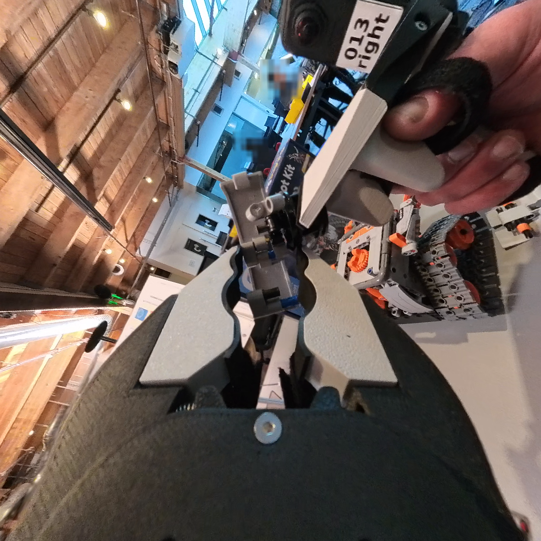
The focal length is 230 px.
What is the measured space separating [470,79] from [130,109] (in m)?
5.585

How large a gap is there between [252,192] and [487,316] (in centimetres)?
26.8

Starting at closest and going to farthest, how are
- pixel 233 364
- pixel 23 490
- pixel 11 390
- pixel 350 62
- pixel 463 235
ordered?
pixel 233 364 → pixel 350 62 → pixel 463 235 → pixel 11 390 → pixel 23 490

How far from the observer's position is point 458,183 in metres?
0.139

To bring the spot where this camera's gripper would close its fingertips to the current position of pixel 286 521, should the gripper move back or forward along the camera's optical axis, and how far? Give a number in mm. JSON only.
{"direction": "back", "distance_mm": 114}

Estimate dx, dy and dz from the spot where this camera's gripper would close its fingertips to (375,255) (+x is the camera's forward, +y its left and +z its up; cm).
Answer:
(9.3, -11.3, 0.1)

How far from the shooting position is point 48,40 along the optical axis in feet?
8.096

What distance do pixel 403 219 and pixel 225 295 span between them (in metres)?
0.228

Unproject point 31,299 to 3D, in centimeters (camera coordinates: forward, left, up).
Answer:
(274.6, 288.9, -35.6)

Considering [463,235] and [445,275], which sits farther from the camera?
[463,235]

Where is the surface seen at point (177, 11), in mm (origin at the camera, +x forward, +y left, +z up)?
(3493, 1424, 3987)

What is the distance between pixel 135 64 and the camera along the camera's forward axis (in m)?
3.850

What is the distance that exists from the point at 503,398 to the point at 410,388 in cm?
22.9

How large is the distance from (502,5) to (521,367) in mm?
2447

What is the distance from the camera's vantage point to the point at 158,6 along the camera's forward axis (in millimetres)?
3524

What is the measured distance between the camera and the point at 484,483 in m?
0.045

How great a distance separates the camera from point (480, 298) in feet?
0.785

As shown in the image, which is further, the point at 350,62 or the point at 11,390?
the point at 11,390

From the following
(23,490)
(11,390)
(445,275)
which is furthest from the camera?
(23,490)

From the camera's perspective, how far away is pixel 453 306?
0.226m

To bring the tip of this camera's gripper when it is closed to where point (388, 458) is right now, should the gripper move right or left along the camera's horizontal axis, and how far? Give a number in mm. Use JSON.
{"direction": "right", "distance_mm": 23}

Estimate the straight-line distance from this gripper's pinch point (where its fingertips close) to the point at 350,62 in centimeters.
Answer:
15.8

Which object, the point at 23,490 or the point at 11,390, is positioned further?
the point at 23,490

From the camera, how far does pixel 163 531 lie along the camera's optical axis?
37 millimetres

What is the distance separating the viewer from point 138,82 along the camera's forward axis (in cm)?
417.9

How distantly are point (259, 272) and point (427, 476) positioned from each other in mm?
106

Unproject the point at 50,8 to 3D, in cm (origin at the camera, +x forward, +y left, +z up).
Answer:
(235.5, 228.5, 272.4)
